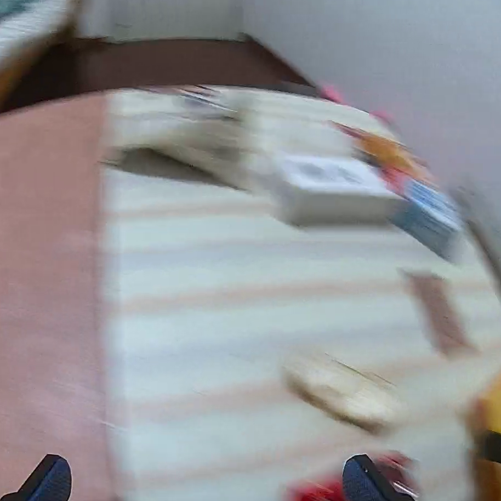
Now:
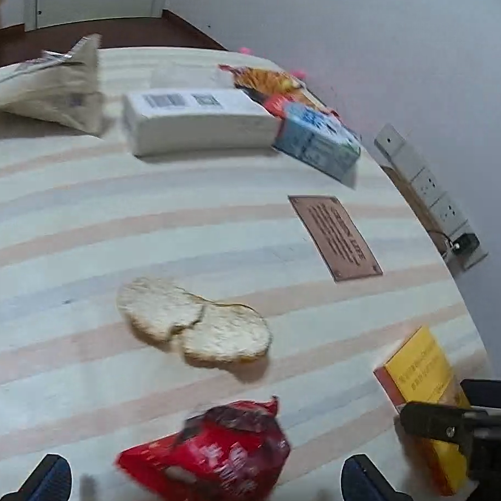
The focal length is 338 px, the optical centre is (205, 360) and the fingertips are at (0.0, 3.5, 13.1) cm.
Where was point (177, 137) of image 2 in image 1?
[322, 208]
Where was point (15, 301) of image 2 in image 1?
[191, 348]
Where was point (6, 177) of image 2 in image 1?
[163, 220]
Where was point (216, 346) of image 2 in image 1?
[359, 408]
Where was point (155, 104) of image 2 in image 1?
[307, 176]
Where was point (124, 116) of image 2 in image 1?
[271, 179]
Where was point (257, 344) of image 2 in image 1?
[387, 409]
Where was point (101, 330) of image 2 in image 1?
[267, 384]
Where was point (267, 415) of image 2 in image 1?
[392, 465]
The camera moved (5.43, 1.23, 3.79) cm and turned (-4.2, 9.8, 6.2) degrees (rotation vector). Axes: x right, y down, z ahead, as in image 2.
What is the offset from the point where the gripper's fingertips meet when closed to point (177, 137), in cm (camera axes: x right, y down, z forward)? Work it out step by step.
In image 1: (322, 208)
Lens distortion: too large to triangulate
Depth ≈ 18.7 cm
Right of the camera ≈ -1.8 cm
Down from the camera ≈ -14.7 cm
Offset = (right, down, depth) - fingertips = (-1.8, -14.7, 18.7) - (0.0, 3.5, 13.1) = (-1.8, -18.2, 5.6) cm
Between the fingers? no
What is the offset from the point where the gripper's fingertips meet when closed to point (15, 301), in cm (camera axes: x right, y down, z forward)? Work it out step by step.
In image 1: (191, 348)
Lens distortion: too large to triangulate
Depth ≈ 15.2 cm
Right of the camera ≈ -9.8 cm
Down from the camera ≈ -3.0 cm
Offset = (right, down, depth) - fingertips = (-9.8, -3.0, 15.2) - (0.0, 3.5, 13.1) = (-9.8, -6.5, 2.1) cm
Between the fingers? no
